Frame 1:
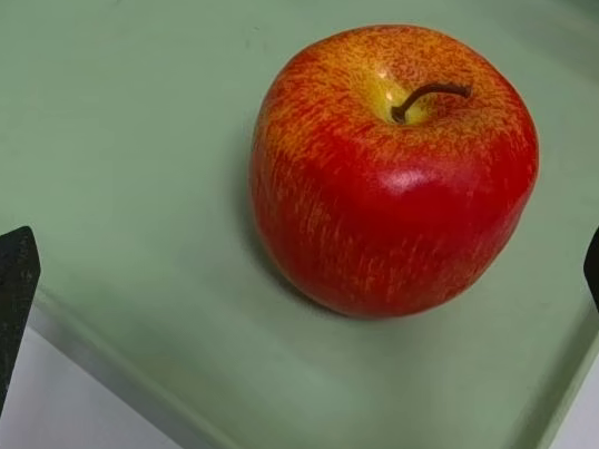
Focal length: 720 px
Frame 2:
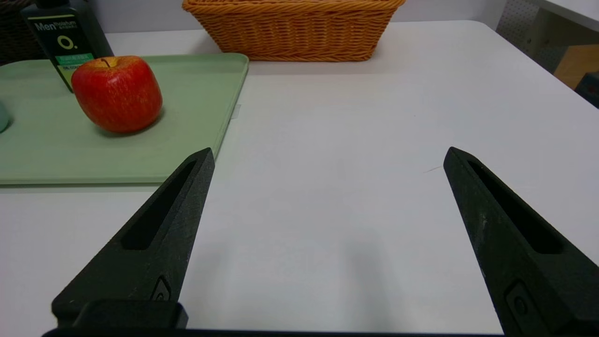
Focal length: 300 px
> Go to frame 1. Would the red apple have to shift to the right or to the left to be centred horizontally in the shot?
Left.
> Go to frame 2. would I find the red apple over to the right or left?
Left.
